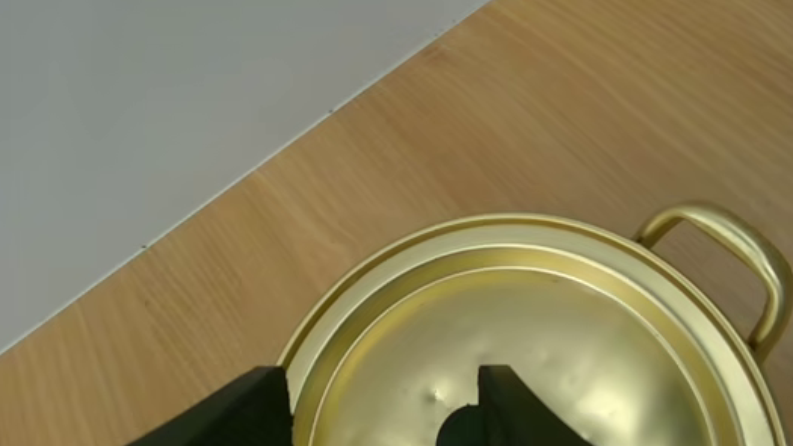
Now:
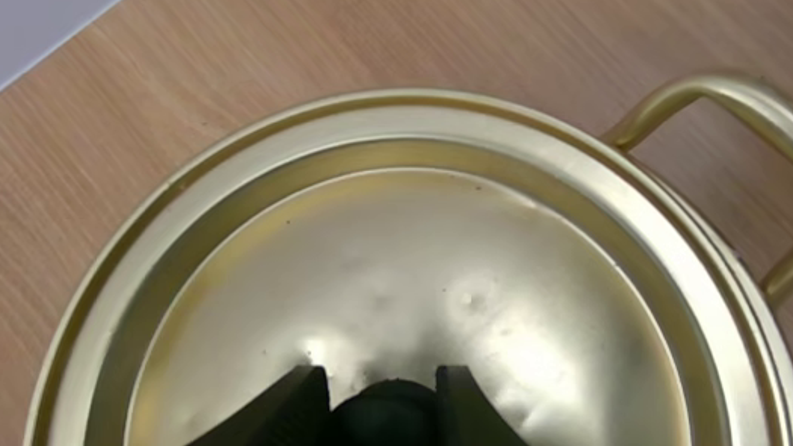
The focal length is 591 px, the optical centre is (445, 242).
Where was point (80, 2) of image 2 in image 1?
[250, 155]
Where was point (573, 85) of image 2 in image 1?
[613, 212]
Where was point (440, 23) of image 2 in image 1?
[510, 167]
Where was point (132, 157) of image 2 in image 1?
[277, 266]
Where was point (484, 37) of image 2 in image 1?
[543, 177]
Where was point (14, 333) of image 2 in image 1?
[182, 395]
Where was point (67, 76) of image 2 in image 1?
[235, 207]
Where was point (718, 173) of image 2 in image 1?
[733, 280]
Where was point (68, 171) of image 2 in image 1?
[231, 275]
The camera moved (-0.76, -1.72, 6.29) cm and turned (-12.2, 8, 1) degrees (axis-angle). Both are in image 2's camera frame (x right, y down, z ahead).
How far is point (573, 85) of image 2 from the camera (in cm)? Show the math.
Same point in image 1: (613, 212)
Lens distortion: small
With the camera's turn undone = (613, 212) rotated by (12.2, -8, -1) degrees = (529, 83)
Shift in x = 529 - 573 = -44 px
Pixels from centre = 529 - 445 = 84 px
Depth = (focal length * move right - pixels from centre * move ahead) / shift = (591 * (-0.76) - 84 * 6.29) / (-44) = (-449.16 - 528.36) / (-44) = -977.52 / (-44) = 22.2 cm
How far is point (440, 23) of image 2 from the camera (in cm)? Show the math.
Same point in image 1: (510, 167)
Lens distortion: small
With the camera's turn undone = (510, 167) rotated by (12.2, -8, -1) degrees = (426, 34)
Shift in x = 426 - 440 = -14 px
Pixels from centre = 426 - 445 = -19 px
Depth = (focal length * move right - pixels from centre * move ahead) / shift = (591 * (-0.76) - (-19) * 6.29) / (-14) = (-449.16 - (-119.51)) / (-14) = -329.65 / (-14) = 23.5 cm
